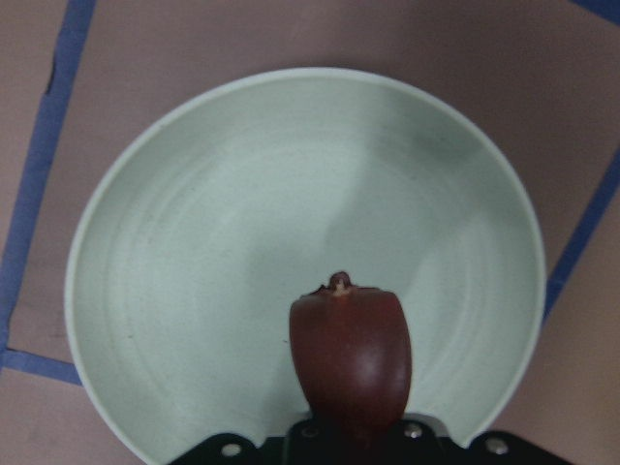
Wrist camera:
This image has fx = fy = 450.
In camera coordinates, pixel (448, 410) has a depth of 8.6 in.
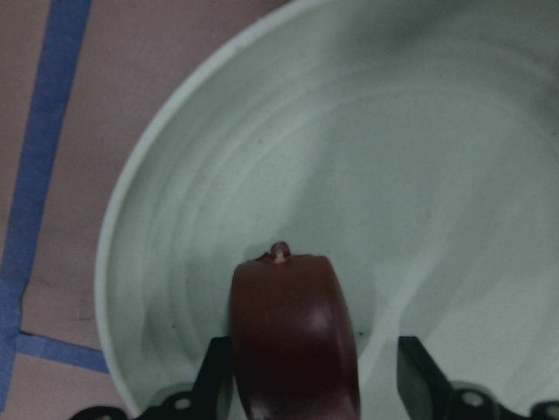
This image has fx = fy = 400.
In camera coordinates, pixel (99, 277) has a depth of 4.5 in.
